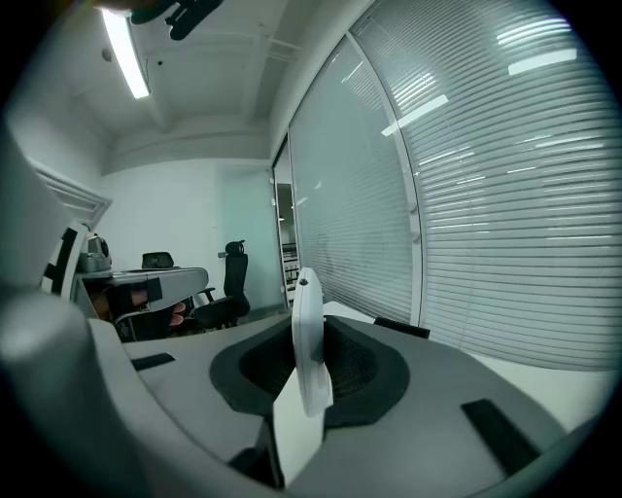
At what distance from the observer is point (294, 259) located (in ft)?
8.03

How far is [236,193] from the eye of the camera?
6.487ft

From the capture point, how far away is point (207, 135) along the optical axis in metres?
1.74

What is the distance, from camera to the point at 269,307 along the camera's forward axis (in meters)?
2.27

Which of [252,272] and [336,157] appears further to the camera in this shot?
[252,272]

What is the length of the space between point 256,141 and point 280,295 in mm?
2600

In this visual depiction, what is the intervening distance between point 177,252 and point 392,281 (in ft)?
8.37

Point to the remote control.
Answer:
(307, 343)

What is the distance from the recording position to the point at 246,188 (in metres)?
2.03

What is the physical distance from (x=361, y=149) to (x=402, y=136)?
218 millimetres

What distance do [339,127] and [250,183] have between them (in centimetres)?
178.6

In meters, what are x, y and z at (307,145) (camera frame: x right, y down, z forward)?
(-0.042, -0.800, 1.024)

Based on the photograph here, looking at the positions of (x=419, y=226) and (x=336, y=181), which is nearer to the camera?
(x=419, y=226)

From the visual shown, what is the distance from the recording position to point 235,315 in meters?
1.45

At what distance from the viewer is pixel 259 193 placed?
83.35 inches

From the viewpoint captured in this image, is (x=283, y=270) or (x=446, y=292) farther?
(x=283, y=270)

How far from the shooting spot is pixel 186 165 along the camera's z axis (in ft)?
5.41

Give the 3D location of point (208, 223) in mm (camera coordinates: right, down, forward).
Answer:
(-1499, -342, 1841)
